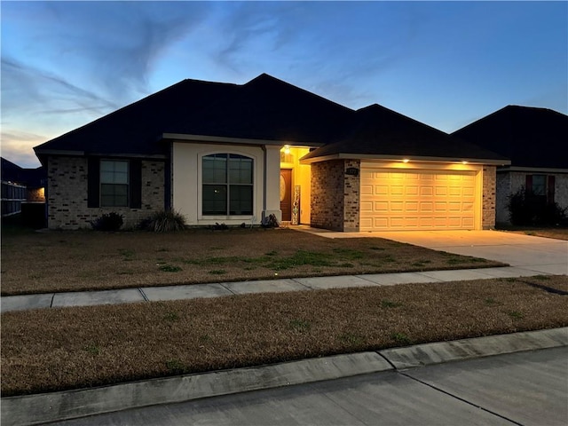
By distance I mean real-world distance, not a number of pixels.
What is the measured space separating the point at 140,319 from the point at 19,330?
1.26 m

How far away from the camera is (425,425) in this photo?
11.7 ft

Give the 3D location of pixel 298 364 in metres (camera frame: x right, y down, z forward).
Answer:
(0.14, 1.45, 4.54)

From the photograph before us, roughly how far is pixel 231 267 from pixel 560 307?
224 inches

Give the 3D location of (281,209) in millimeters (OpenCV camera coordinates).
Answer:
(-98, -176, 20859)

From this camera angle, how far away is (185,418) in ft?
11.7

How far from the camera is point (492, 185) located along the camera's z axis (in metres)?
19.1

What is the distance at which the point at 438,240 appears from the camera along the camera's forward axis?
1540 cm

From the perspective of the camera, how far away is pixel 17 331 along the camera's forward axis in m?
5.04

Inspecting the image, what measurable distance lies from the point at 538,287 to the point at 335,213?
392 inches

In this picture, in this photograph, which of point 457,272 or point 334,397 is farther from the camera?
point 457,272

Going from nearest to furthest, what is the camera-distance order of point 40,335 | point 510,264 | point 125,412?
point 125,412, point 40,335, point 510,264

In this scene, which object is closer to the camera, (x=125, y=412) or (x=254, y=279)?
(x=125, y=412)

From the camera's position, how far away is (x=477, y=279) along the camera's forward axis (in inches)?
346

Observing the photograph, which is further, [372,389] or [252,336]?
[252,336]

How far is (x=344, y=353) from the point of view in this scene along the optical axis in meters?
4.82

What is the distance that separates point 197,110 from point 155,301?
50.9 feet

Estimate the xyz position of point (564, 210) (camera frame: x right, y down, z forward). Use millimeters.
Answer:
(13884, -110, 23344)

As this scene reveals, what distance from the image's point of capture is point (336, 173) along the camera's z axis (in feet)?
57.3

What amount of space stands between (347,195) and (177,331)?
1247cm

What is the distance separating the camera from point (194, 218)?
17.7 meters

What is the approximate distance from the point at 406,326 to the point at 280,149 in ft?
44.7

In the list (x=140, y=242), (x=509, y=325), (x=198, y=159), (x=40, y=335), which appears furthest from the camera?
(x=198, y=159)
